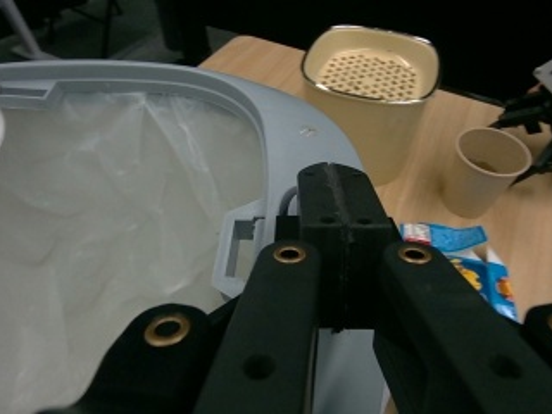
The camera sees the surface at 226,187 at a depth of 204 millimetres.
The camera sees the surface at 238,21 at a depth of 1457 millimetres.
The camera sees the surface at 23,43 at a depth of 1853 millimetres.
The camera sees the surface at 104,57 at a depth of 1832 millimetres.
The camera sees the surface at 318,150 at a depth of 126 millimetres.
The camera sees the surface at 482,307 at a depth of 59 millimetres.
